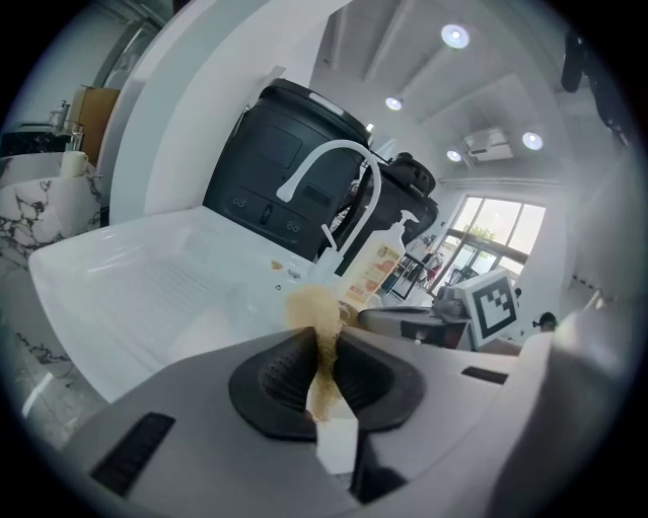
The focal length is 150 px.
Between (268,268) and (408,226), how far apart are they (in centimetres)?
78.7

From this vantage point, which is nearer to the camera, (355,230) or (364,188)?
(355,230)

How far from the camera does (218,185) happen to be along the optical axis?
18.95 inches

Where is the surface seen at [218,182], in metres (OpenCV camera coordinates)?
(-0.405, -0.292, 0.479)

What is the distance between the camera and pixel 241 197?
512 millimetres

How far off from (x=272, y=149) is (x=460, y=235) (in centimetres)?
644.8

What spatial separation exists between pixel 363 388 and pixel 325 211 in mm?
612

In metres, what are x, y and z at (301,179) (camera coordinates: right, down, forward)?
(-0.083, -0.298, 0.531)

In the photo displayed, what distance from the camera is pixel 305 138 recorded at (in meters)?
0.47

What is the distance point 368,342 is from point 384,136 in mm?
6553

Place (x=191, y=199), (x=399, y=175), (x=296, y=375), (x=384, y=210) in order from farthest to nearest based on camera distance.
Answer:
1. (x=384, y=210)
2. (x=399, y=175)
3. (x=191, y=199)
4. (x=296, y=375)

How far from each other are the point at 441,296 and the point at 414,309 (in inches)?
1.72

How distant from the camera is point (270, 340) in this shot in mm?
83

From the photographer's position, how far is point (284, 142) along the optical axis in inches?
18.09

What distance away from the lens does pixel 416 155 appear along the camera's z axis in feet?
14.96

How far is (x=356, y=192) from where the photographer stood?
0.77 meters

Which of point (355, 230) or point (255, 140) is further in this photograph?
point (255, 140)

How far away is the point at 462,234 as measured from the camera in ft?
14.17

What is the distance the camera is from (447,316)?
14.1cm

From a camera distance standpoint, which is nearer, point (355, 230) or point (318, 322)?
point (318, 322)

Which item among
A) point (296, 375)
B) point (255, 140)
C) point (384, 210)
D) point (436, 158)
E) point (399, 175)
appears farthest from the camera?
point (436, 158)

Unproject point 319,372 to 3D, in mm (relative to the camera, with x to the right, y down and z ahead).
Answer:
(-3, 87, 102)

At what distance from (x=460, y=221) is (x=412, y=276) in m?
4.12
